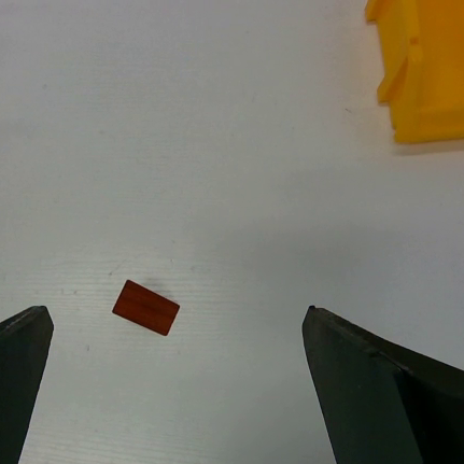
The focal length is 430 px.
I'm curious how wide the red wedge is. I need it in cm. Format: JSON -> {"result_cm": 2.9}
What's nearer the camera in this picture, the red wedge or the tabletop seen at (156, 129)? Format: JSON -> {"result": "red wedge"}
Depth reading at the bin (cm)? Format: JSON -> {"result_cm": 38.1}
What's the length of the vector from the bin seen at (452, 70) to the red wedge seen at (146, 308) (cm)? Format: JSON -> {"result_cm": 34.9}
